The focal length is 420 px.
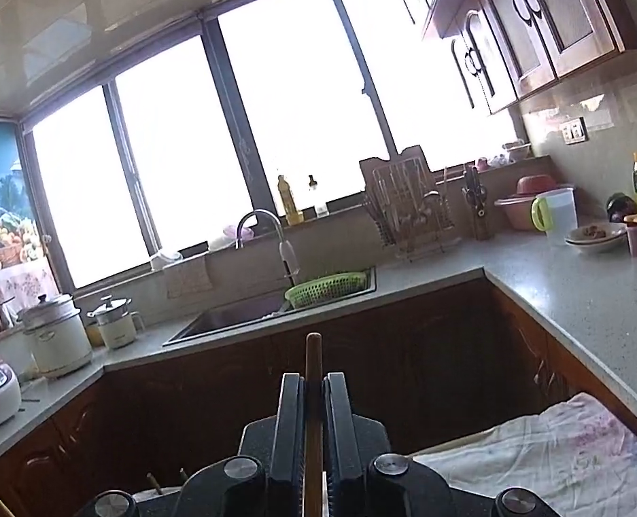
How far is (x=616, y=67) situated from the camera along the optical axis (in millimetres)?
651

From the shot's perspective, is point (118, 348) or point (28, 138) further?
point (28, 138)

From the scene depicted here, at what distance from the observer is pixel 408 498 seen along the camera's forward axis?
0.207 feet

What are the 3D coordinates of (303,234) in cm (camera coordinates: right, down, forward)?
(-6.0, -9.6, 169.6)

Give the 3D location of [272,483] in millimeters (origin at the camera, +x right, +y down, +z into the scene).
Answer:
(-9, 43, 71)

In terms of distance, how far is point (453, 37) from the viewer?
144.1cm

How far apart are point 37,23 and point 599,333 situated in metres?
2.049

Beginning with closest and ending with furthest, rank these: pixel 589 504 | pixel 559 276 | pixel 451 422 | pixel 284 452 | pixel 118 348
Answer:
pixel 284 452, pixel 589 504, pixel 559 276, pixel 451 422, pixel 118 348

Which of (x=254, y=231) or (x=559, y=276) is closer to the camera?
(x=559, y=276)

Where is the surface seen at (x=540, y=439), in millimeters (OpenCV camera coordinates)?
(282, 224, 437)

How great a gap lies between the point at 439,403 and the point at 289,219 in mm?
932

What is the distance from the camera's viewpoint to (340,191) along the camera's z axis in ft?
5.909

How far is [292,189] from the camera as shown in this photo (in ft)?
5.946

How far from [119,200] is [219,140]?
614 millimetres

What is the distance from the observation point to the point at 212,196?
74.49 inches

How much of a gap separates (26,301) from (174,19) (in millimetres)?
1596

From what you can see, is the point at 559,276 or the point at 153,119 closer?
the point at 559,276

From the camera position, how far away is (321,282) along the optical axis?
1.317 m

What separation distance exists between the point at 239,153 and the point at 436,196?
903 mm

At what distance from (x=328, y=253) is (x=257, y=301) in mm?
343

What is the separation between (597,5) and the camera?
0.523 metres

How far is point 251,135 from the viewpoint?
1813mm

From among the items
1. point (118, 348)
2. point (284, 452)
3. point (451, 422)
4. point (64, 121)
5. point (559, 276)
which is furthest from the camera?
point (64, 121)
